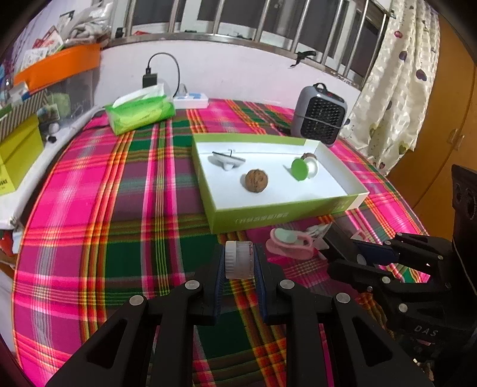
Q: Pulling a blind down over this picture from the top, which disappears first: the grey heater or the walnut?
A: the grey heater
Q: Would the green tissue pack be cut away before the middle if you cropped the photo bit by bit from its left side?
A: yes
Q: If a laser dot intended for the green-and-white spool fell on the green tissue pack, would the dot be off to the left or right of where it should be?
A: left
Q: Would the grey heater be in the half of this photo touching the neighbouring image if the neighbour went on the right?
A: yes
